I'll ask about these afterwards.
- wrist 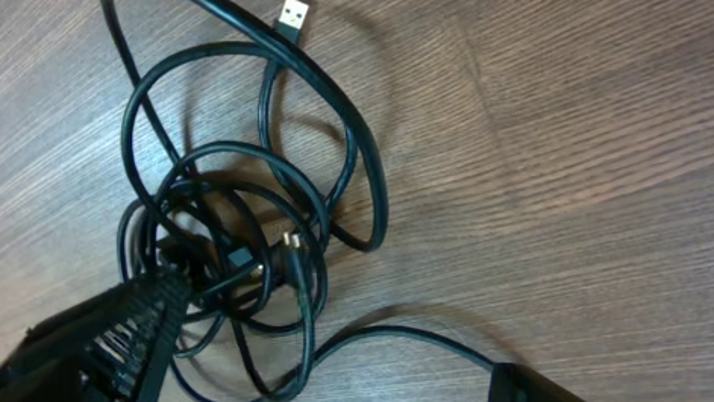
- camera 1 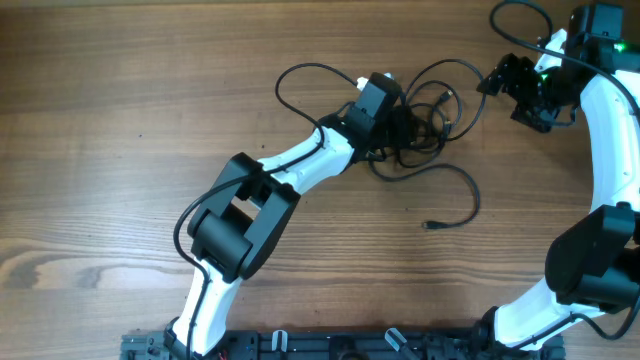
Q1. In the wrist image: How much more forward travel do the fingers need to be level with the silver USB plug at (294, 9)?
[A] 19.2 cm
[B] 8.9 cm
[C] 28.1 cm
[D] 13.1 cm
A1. A

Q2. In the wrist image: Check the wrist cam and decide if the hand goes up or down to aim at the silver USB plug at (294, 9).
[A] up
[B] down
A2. A

